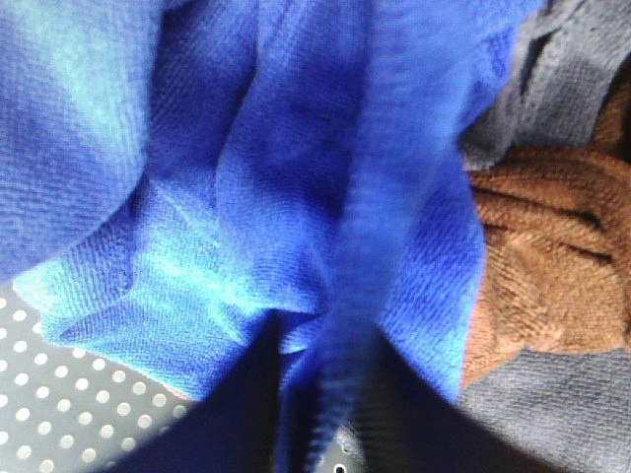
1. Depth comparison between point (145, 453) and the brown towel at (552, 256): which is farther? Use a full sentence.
Of point (145, 453) and the brown towel at (552, 256), the one farther from the camera is the brown towel at (552, 256).
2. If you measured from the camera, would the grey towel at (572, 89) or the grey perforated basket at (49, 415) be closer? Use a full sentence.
In the depth comparison of the grey towel at (572, 89) and the grey perforated basket at (49, 415), the closer one is the grey towel.
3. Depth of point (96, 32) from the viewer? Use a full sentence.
From the look of it, point (96, 32) is 81 mm from the camera.
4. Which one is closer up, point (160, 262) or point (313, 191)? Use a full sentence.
In the comparison between point (160, 262) and point (313, 191), the closer to the camera is point (313, 191).
